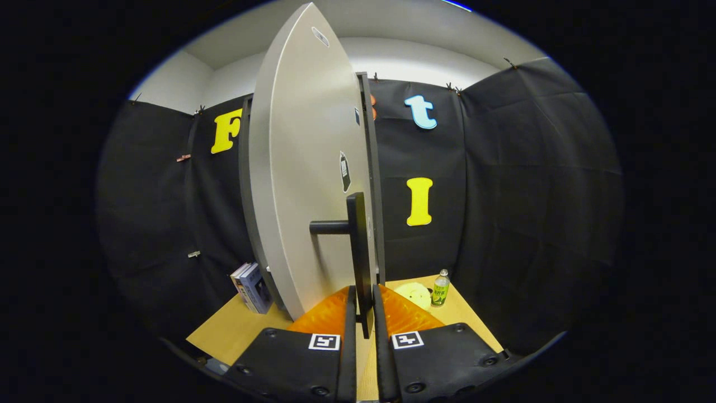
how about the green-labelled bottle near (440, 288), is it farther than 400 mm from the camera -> yes
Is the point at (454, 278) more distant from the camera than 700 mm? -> yes
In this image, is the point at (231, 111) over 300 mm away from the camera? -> yes
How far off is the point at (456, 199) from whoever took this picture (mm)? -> 955 mm
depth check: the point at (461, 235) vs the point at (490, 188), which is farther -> the point at (461, 235)
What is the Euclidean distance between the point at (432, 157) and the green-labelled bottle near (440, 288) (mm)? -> 748 mm
